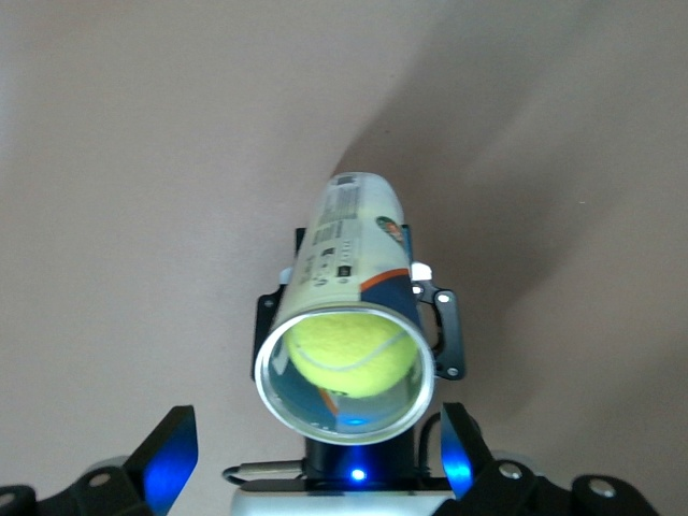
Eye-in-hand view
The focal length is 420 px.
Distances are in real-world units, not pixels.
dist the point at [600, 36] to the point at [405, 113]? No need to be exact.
Straight line: 14 cm.
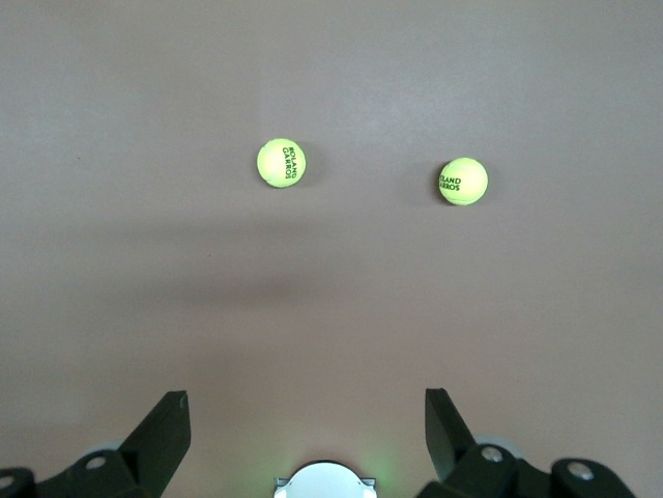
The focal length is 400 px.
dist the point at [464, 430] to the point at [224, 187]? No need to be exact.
Straight line: 56 cm.
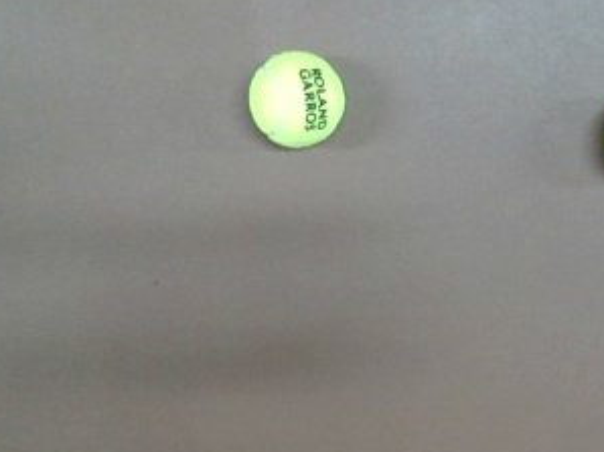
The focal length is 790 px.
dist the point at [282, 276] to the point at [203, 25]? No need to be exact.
Straight line: 20 cm.
